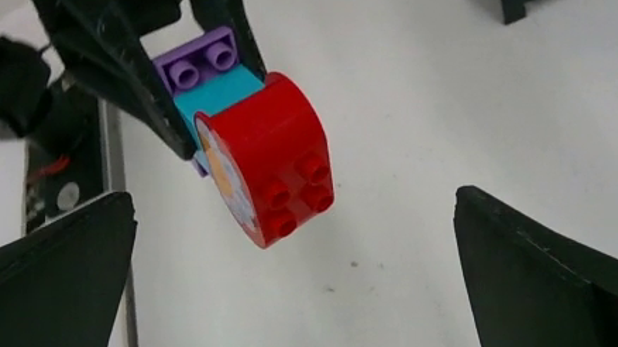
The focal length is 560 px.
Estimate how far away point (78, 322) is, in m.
0.113
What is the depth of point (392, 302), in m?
0.412
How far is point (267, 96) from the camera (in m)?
0.188
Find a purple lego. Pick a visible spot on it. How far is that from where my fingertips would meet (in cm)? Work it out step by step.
Where the fingertips would meet: at (293, 201), depth ≈ 14.9 cm
Purple lego: at (189, 65), depth ≈ 21.0 cm
Forward = object depth − fingertip depth = 21.0 − 14.9 = 6.1 cm
Right of the fingertips ≈ -4.1 cm
Down from the fingertips ≈ -4.3 cm
Distance = √(forward² + right² + down²) = √(6.1² + (-4.1)² + (-4.3)²) = 8.5 cm
